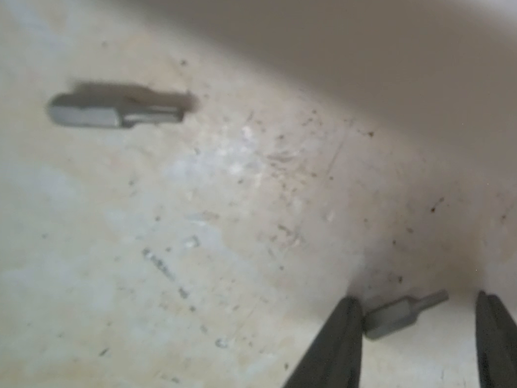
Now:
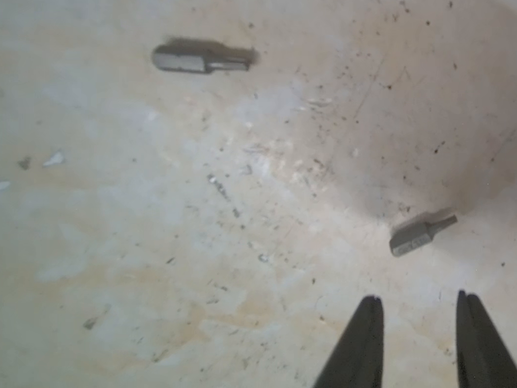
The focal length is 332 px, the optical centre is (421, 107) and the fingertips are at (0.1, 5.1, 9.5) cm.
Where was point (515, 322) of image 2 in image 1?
out of view
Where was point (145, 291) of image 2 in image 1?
[76, 386]
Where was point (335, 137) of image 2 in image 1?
[304, 197]
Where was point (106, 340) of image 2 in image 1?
out of view
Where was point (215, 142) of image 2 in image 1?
[148, 209]
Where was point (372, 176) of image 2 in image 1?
[353, 242]
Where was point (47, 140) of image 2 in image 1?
out of view
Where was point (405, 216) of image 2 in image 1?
[396, 288]
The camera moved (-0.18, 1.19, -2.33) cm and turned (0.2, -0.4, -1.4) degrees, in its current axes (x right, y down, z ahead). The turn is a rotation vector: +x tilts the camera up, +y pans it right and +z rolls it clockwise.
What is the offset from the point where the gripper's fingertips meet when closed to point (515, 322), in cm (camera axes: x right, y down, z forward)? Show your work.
In image 1: out of view, so can't triangulate
Estimated depth ≈ 13.3 cm
Right of the camera ≈ 3.8 cm
Down from the camera ≈ 8.0 cm
From the fingertips = (right, down, depth) - fingertips = (3.8, 8.0, 13.3) - (0.1, 5.1, 9.5) = (3.7, 2.9, 3.8) cm
Is that point where the fingertips would close? no
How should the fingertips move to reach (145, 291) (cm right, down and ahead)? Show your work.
In image 1: (76, 386)
Lens distortion: small
With the camera's turn undone = (76, 386) rotated by (-0.2, 0.4, 1.4) degrees = (73, 377)
Shift in y = 377 - 291 = 86 px
Pixels from centre = 377 - 107 = 270 px
Depth = (focal length × move down - pixels from centre × move ahead) / shift = (332 × 1.19 - 270 × (-2.33)) / 86 = (395.08 - (-629.1)) / 86 = 1024.18 / 86 = 11.9 cm
Right of the camera ≈ -10.0 cm
Down from the camera ≈ 6.2 cm
From the fingertips = (right, down, depth) - fingertips = (-10.0, 6.2, 11.9) - (0.1, 5.1, 9.5) = (-10.1, 1.1, 2.4) cm
Is that point where the fingertips would close? no
